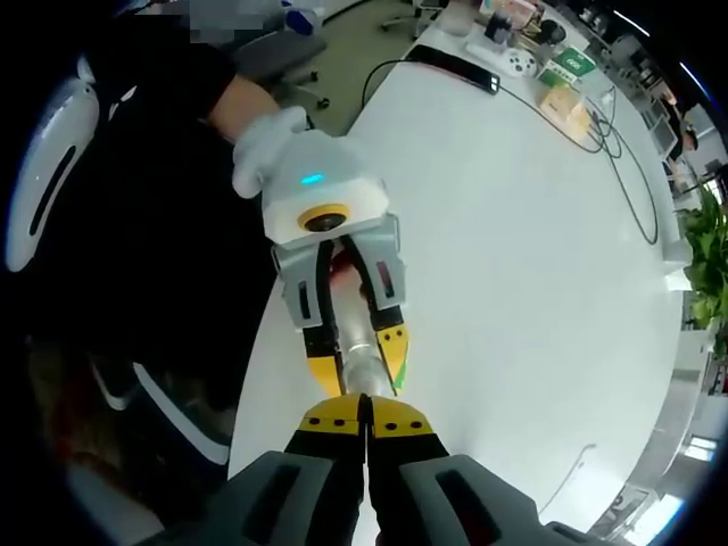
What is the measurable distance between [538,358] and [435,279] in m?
0.173

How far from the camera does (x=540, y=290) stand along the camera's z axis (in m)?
0.248

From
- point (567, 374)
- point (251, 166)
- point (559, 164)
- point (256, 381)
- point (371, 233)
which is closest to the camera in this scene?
point (251, 166)

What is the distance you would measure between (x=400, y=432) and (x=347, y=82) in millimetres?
1662

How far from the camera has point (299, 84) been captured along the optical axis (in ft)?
3.489

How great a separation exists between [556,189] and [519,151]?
0.264ft

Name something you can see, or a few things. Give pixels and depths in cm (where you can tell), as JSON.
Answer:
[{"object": "bottle", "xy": [362, 371]}, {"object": "cable", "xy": [621, 159]}, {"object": "table", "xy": [511, 284], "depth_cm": 24.6}]

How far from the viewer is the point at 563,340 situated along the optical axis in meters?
0.245

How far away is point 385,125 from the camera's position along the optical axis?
0.253m

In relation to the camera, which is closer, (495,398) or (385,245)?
(385,245)

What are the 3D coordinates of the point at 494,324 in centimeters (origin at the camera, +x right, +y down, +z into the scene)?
(13.1, 4.8, 24.0)

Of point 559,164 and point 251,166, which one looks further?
point 559,164

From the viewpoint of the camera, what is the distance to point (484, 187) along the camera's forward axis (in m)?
0.254

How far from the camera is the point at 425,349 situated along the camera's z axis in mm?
233

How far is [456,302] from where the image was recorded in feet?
0.788

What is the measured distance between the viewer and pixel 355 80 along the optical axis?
1117mm

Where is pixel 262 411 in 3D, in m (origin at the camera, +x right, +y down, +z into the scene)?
(-0.121, 0.140, 0.212)

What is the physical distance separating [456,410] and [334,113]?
1406 millimetres
